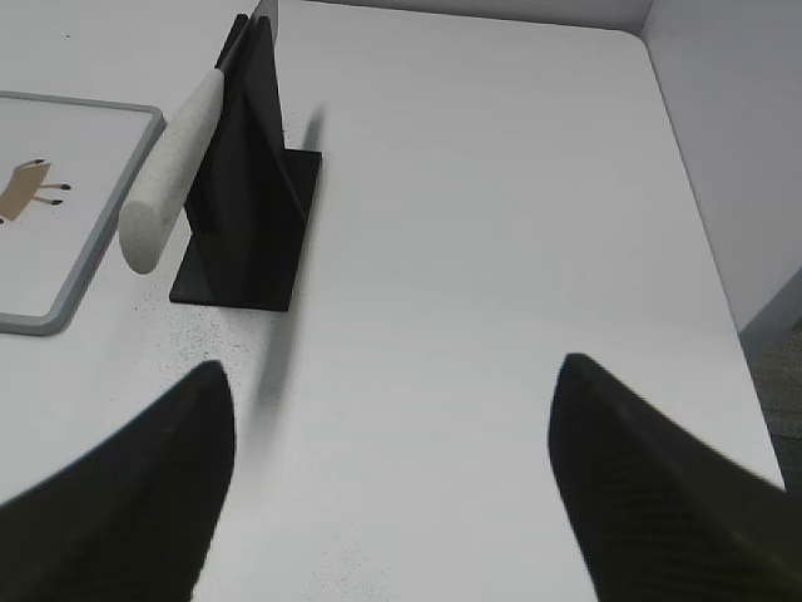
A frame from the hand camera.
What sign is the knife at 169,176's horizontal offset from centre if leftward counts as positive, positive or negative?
positive
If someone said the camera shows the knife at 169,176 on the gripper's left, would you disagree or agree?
agree
